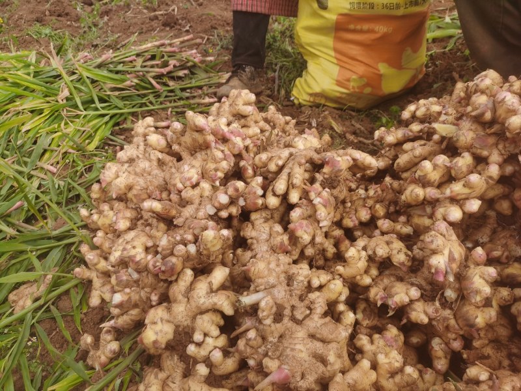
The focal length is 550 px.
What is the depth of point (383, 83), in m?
1.591
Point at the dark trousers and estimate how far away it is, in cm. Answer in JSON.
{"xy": [249, 38], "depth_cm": 172.9}
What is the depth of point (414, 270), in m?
1.073
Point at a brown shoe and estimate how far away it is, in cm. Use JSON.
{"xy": [241, 81], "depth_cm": 172.1}
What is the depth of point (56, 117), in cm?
157.3
